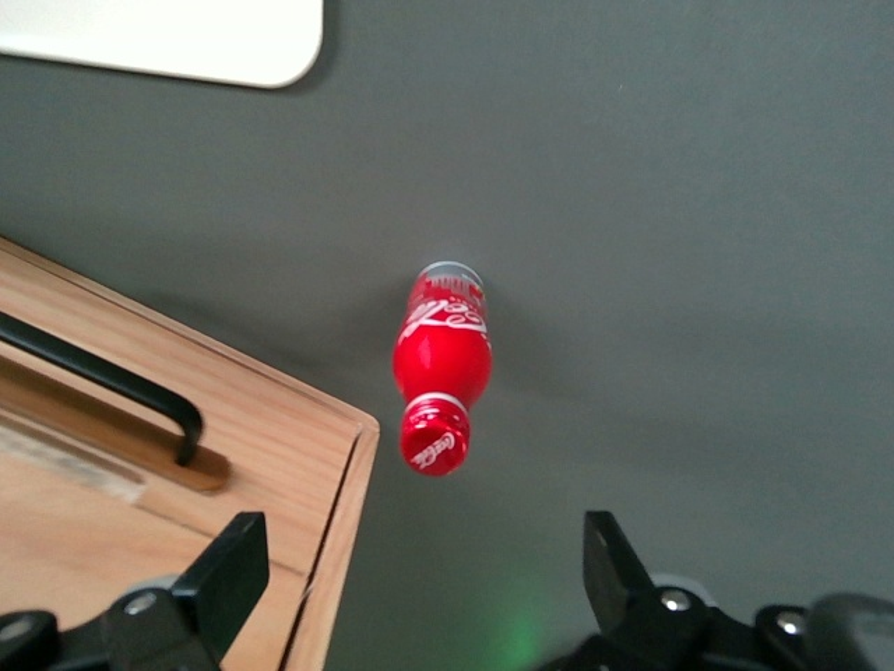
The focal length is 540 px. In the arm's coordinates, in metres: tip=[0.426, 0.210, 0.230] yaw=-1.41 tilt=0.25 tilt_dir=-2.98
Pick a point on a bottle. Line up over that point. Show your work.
Bottle: pixel (442, 350)
Spot straight below the gripper: (429, 405)
Offset right in the picture ≈ 0.004 m
Offset up in the picture ≈ 0.004 m
Picture right, in the arm's axes = (cos(yaw), sin(yaw)) = (cos(-1.41), sin(-1.41)) = (0.160, -0.987)
Picture up, in the arm's axes = (-sin(yaw), cos(yaw)) = (0.987, 0.160)
Move = offset right × picture right + offset up × picture up = 0.004 × (0.160, -0.987) + 0.004 × (0.987, 0.160) = (0.005, -0.003) m
Goal = tip + move = (0.426, 0.210) + (0.005, -0.003) = (0.431, 0.207) m
Distance to move = √(0.005² + (-0.003)²) = 0.006 m
Lined up to begin with (within 0.02 m)? 0.006 < 0.02, so yes
